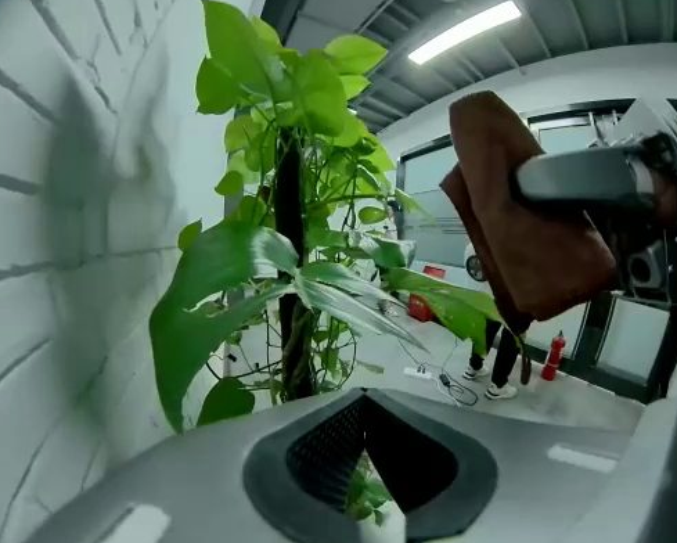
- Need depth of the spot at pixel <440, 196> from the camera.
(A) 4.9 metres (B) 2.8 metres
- (B) 2.8 metres
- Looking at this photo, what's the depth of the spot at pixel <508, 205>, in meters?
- 0.1 metres.
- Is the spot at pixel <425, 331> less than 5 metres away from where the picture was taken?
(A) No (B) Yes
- (B) Yes
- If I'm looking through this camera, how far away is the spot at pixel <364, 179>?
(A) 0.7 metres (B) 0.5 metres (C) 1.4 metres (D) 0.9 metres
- (B) 0.5 metres
